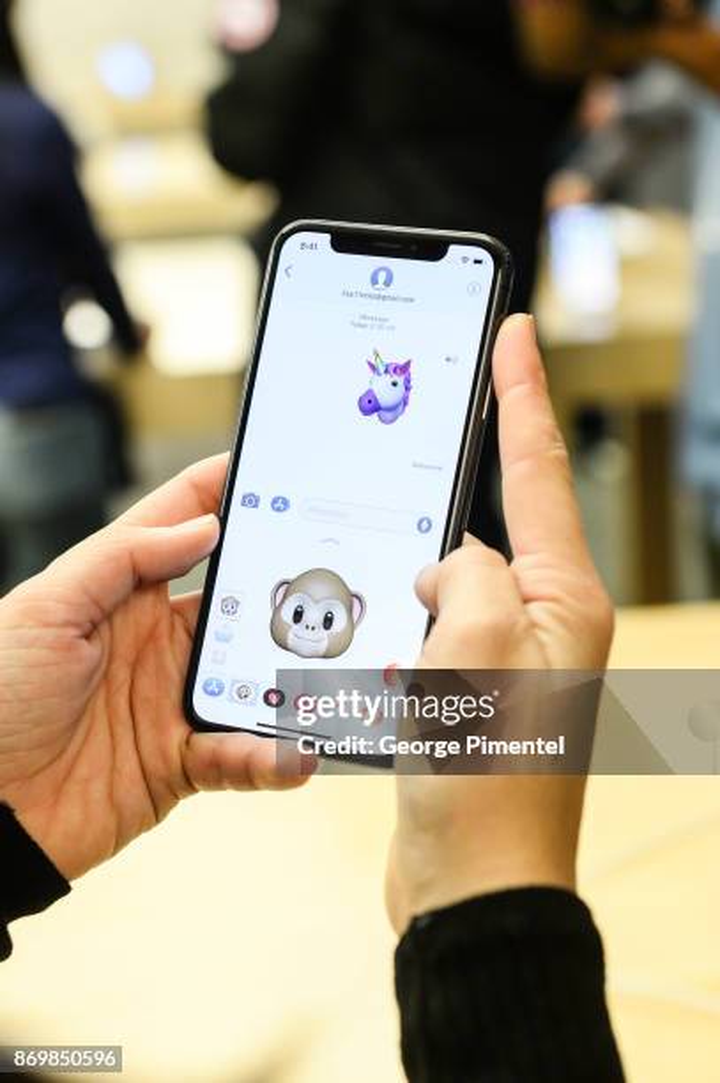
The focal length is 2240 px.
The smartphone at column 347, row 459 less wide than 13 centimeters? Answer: yes
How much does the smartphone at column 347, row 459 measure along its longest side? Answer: I'd put the smartphone at column 347, row 459 at 14.4 centimeters.
